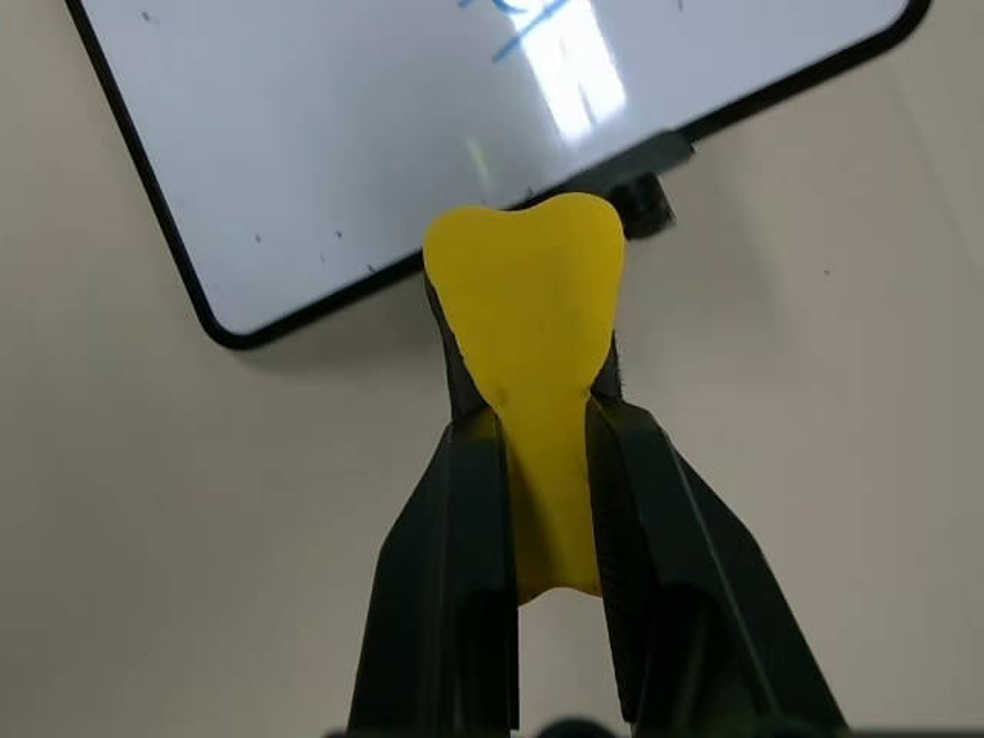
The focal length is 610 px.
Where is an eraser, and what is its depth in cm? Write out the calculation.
Location: (523, 292)
Edges: (520, 211), (570, 586)
Apparent size = √((570 − 520)² + (586 − 211)²) = 378 px
Real size ≈ 6.0 cm
Distance = focal length × real size ÷ apparent size = 610 × 6.0 ÷ 378 = 9.7 cm
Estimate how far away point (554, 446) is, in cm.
9.1
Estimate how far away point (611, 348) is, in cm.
10.4
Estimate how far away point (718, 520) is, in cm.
6.7
